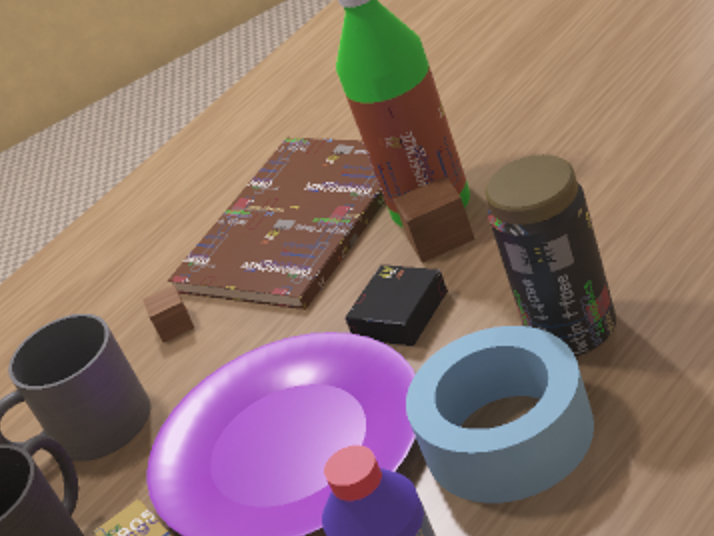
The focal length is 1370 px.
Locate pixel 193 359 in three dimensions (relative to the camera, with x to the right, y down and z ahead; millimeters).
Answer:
(-131, 73, 1088)

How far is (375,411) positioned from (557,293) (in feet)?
0.512

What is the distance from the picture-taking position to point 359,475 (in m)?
0.752

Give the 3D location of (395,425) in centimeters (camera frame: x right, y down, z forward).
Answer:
(2.6, 10.8, 93.8)

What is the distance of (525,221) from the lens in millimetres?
878

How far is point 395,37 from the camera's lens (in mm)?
1038

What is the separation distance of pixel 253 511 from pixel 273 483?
0.090 ft

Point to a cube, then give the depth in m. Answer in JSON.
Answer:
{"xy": [169, 313], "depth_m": 1.104}

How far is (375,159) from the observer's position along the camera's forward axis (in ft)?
3.603

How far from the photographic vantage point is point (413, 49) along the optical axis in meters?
1.046

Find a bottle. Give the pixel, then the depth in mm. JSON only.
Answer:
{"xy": [393, 97], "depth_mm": 1049}

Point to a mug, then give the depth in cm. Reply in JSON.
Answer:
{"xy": [83, 401], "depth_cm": 99.7}

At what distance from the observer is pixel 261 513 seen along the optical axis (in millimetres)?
919

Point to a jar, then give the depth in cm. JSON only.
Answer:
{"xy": [551, 251], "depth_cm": 88.9}

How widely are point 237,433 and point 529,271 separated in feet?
0.825

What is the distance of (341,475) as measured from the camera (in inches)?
29.79

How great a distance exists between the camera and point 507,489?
2.823 feet
